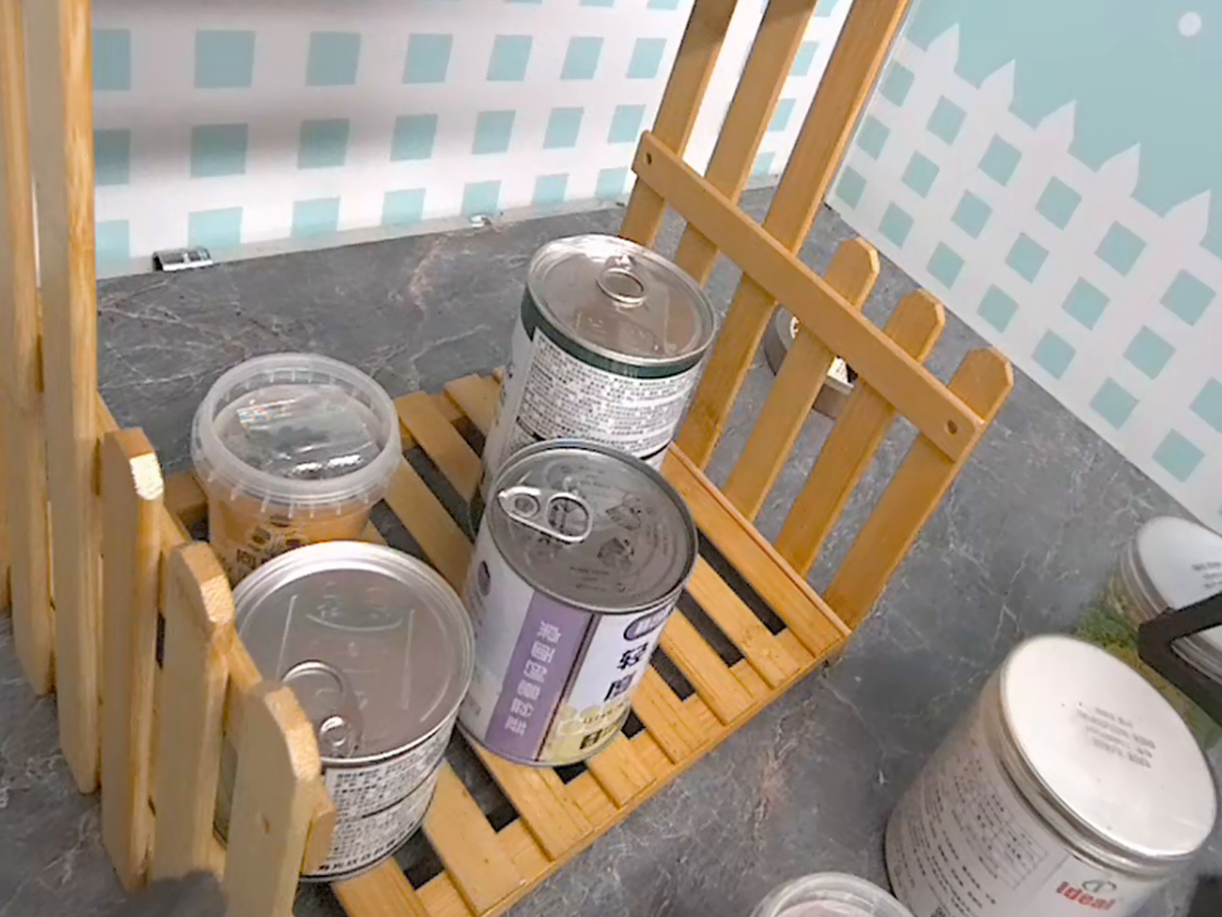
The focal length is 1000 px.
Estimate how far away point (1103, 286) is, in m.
0.791
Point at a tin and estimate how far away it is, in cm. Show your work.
Location: (581, 561)
Edges: (471, 562), (654, 646)
Size in pixels = √((654 - 471)² + (646 - 562)²) = 201 px
True size ≈ 6.6 cm
Distance from the camera = focal length × true size / size in pixels = 1000 × 6.6 / 201 = 32.8 cm
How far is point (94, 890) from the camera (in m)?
0.302
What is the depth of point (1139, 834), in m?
0.327
